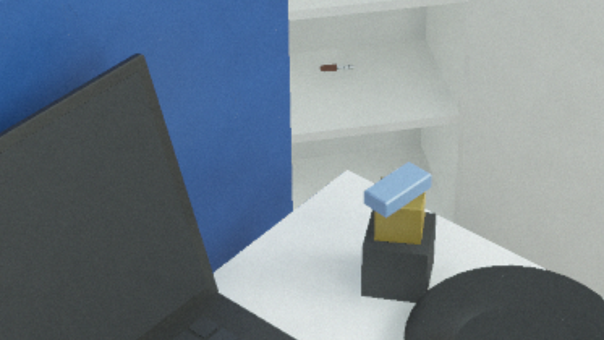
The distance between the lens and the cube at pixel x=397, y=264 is 1095mm.
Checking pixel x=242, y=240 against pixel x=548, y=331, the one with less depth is pixel x=548, y=331.
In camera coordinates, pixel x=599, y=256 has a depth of 2342mm.
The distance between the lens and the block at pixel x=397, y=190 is 1066mm.
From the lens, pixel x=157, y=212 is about 1057mm away.
